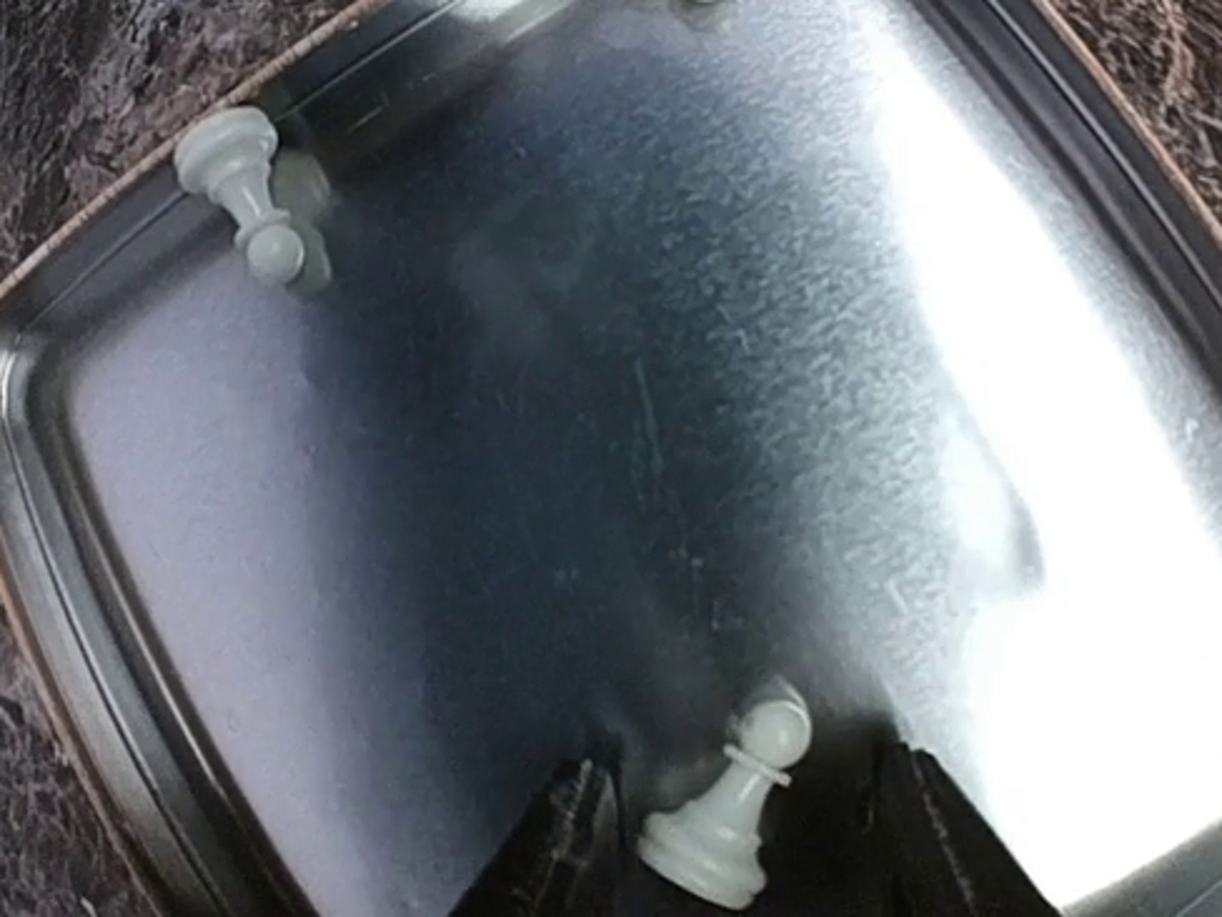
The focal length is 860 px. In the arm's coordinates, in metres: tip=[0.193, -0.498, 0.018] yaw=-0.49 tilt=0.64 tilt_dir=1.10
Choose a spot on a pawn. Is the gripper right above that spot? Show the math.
Pawn: at (702, 848)
Where the gripper would land: (748, 794)
Gap right in the picture ≈ -0.005 m
Gap up in the picture ≈ -0.005 m
Picture right, in the arm's axes = (cos(yaw), sin(yaw)) = (cos(-0.49), sin(-0.49)) = (0.882, -0.471)
Picture up, in the arm's axes = (-sin(yaw), cos(yaw)) = (0.471, 0.882)
Move = gap right * picture right + gap up * picture up = -0.005 * (0.882, -0.471) + (-0.005) * (0.471, 0.882) = (-0.007, -0.002) m
New position = tip + move = (0.193, -0.498) + (-0.007, -0.002) = (0.186, -0.500) m
Distance to move = sqrt((-0.007)^2 + (-0.002)^2) = 0.007 m
Lined up (within 0.02 m)? 0.007 < 0.02, so yes
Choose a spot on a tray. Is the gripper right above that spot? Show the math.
Tray: at (785, 329)
Where the gripper would land: (748, 794)
Gap right in the picture ≈ 0.006 m
Gap up in the picture ≈ 0.057 m
Picture right, in the arm's axes = (cos(yaw), sin(yaw)) = (cos(-0.49), sin(-0.49)) = (0.882, -0.471)
Picture up, in the arm's axes = (-sin(yaw), cos(yaw)) = (0.471, 0.882)
Move = gap right * picture right + gap up * picture up = 0.006 * (0.882, -0.471) + 0.057 * (0.471, 0.882) = (0.032, 0.047) m
New position = tip + move = (0.193, -0.498) + (0.032, 0.047) = (0.225, -0.451) m
Distance to move = sqrt(0.032^2 + 0.047^2) = 0.057 m
Lined up (within 0.02 m)? 0.057 >= 0.02, so no
